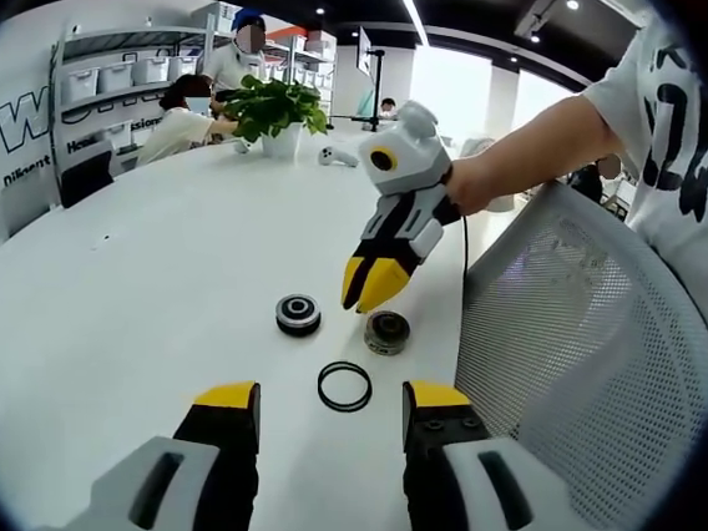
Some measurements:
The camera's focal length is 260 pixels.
From the camera, how far is the spot at pixel column 287, row 485, in millimetres? Say it as you would aloud.
one hundred twenty-six millimetres
From the camera, how far is the spot at pixel column 293, row 349, in millimetres? Say it as you would aloud.
two hundred twenty-five millimetres
From the camera, how far is the spot at pixel column 273, row 111, in millimetres? Say it as you would aloud.
six hundred ninety-five millimetres
From the camera, how far is the spot at pixel column 182, row 388, in millimetres? Say it as you would aloud.
one hundred seventy millimetres
